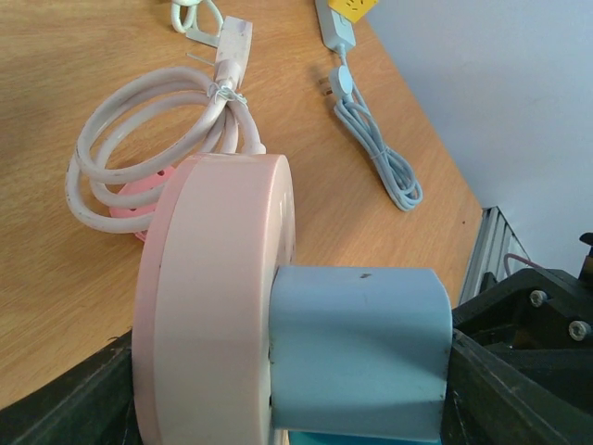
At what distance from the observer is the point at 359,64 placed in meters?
0.567

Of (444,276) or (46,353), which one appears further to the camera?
(444,276)

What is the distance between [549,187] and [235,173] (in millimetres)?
786

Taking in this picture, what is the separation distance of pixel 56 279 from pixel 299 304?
0.192 m

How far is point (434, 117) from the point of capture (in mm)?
717

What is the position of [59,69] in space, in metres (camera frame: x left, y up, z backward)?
(0.167, 0.107, -0.256)

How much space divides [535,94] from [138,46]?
63.7cm

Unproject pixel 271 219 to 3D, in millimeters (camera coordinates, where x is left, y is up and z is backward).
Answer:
(6, 0, -89)

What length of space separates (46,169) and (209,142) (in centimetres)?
13.5

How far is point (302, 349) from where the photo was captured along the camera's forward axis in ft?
0.276

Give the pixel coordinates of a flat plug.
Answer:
(232, 46)

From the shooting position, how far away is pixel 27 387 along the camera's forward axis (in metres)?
0.190

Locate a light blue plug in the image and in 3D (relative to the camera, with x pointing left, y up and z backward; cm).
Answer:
[357, 348], at (-1.5, -3.0, -8.3)

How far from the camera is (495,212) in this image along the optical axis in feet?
2.461

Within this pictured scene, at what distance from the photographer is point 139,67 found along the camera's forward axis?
0.301m

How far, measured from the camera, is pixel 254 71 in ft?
1.295

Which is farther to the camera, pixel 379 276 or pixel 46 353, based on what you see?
pixel 46 353

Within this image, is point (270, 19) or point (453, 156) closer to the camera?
point (270, 19)

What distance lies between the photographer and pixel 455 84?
0.672 m

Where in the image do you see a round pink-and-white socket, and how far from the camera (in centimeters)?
(213,306), 7.6 centimeters
